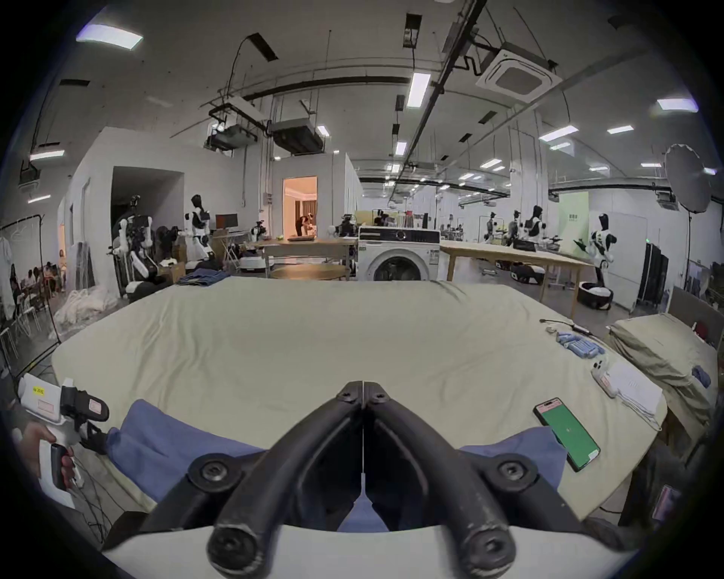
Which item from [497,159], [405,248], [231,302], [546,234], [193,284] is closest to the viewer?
[231,302]

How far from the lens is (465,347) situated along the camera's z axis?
0.50m

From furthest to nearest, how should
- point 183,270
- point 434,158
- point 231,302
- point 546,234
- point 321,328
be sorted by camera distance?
1. point 434,158
2. point 546,234
3. point 183,270
4. point 231,302
5. point 321,328

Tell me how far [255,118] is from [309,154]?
2.46 meters

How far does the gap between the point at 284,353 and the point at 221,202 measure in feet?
19.93

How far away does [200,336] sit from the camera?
0.49 meters

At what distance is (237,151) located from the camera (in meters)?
4.87

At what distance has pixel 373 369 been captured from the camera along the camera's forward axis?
0.43m

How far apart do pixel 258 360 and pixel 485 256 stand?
156.1 cm

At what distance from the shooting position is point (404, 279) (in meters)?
1.59

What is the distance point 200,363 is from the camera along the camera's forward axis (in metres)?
0.38

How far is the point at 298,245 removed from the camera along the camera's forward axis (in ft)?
5.23

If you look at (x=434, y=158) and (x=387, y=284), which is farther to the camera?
(x=434, y=158)

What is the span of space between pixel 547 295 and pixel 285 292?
3800mm

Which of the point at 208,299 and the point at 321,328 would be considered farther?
the point at 208,299

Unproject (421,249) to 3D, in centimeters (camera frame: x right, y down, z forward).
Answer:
(42.2, -28.4, 146.3)

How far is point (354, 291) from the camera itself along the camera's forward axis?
3.102ft

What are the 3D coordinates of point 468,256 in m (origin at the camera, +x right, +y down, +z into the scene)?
(0.777, -0.245, 1.426)

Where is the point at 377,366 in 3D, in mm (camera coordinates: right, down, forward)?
(33, 164, 438)

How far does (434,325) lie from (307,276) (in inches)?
54.80

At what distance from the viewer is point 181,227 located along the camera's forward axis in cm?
359.2

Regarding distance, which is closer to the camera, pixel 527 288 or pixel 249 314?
pixel 249 314

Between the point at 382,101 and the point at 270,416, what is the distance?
8053 millimetres
